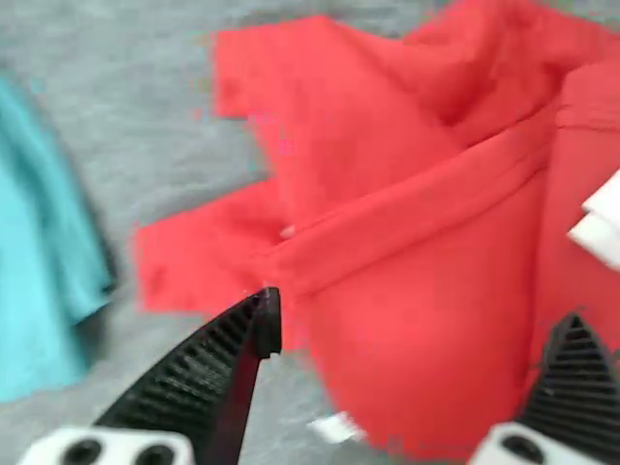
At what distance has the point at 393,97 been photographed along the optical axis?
147 mm

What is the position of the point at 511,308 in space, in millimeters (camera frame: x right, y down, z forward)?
(68, 26, 143)

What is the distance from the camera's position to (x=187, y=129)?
160 mm

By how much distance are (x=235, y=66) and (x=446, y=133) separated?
0.249ft

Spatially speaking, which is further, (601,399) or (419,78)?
(419,78)

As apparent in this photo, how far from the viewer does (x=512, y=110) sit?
149 mm

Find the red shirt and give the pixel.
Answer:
(408, 224)

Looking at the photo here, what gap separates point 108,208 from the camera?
16.6 centimetres

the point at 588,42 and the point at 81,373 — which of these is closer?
the point at 588,42

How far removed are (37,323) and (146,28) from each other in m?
0.110

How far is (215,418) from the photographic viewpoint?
8.2 cm

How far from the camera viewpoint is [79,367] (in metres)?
0.165

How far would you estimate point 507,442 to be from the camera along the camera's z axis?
72 millimetres

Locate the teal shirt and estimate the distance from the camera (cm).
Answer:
(44,282), 15.5 cm

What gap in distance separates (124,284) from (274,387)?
72 mm

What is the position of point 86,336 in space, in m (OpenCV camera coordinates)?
(-0.085, 0.043, 0.176)

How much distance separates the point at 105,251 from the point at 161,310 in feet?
0.102

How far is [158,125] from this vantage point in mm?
160

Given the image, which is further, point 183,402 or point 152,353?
point 152,353
